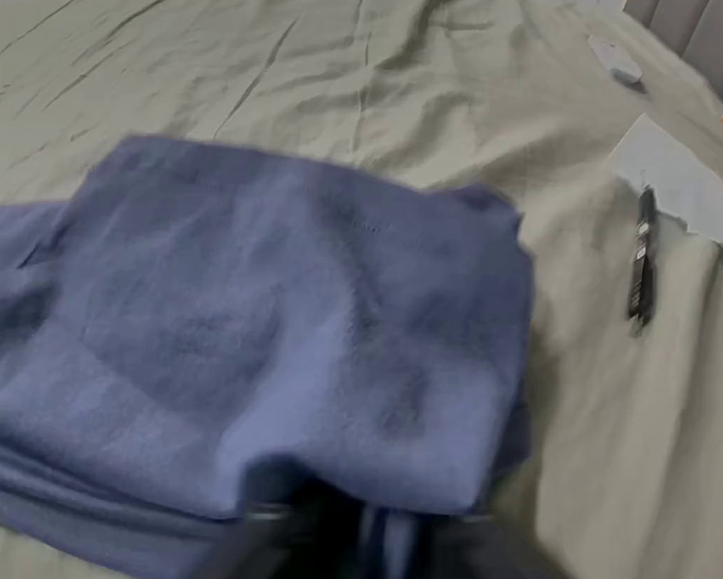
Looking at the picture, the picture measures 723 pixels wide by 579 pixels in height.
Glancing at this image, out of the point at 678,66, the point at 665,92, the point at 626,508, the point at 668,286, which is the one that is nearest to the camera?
the point at 626,508

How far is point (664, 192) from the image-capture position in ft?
0.799

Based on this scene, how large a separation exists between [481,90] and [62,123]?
317 mm

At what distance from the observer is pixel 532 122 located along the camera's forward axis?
0.874 feet

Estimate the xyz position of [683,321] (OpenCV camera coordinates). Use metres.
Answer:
(0.181, 0.015, 0.177)

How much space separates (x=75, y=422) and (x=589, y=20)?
85.4cm

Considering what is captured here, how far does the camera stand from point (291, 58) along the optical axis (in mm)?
286

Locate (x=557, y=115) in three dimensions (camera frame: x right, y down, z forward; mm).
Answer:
(156, -144, 281)

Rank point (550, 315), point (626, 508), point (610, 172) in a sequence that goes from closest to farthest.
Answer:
point (626, 508)
point (550, 315)
point (610, 172)

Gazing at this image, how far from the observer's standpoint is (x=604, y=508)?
122 mm

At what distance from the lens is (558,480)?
0.128 m

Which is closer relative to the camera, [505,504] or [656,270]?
[505,504]

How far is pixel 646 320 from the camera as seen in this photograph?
176 millimetres

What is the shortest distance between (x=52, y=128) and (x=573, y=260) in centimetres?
35.2

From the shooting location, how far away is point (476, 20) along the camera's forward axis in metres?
0.396

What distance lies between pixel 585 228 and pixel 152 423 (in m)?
0.232

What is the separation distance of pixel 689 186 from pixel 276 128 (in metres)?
0.328

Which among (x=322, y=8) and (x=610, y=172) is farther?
(x=322, y=8)

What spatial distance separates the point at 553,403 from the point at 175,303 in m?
0.149

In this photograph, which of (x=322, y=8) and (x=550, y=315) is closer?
(x=550, y=315)

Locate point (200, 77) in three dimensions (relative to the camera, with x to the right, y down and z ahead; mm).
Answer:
(-122, -161, 262)

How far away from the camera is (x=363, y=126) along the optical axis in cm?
23.6

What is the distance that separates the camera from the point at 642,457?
13.4 centimetres
